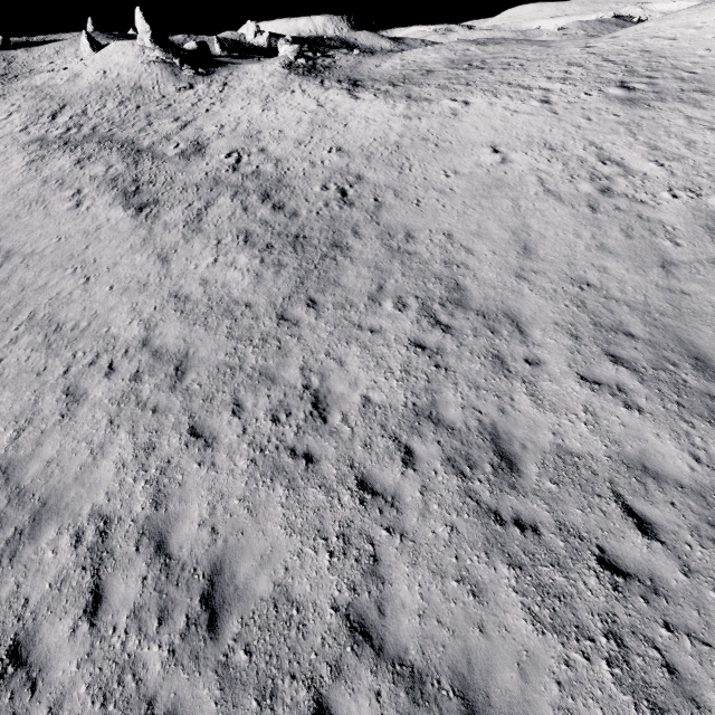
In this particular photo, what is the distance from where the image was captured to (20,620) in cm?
570

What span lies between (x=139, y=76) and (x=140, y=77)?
258 mm

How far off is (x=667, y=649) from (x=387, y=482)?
4491 mm

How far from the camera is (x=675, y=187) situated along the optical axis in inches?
560

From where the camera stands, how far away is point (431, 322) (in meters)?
10.1

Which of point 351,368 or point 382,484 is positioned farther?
point 351,368

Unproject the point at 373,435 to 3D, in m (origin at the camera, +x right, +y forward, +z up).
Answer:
(0.35, 7.73, -1.68)

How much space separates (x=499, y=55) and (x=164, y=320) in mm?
37693

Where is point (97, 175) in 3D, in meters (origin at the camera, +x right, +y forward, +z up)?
(-14.19, 19.53, 9.92)

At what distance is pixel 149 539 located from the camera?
21.3 ft

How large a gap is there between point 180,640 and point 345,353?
6.46 meters

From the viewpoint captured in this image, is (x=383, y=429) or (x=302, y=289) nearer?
(x=383, y=429)

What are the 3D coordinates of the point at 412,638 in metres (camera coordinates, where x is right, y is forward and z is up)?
(0.80, 5.19, -4.08)

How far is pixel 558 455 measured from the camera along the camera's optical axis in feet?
23.4

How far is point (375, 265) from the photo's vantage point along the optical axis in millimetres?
12227

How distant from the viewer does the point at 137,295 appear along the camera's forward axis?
39.3 ft

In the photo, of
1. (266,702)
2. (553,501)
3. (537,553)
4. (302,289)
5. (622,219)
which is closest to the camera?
(266,702)

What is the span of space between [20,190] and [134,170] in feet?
19.4

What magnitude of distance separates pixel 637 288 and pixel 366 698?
39.5 feet

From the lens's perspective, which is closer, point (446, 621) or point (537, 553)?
point (446, 621)

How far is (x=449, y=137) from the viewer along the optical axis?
19.5 metres

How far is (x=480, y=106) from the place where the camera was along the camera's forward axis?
22250mm

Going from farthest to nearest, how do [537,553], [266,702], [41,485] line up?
[41,485] > [537,553] > [266,702]
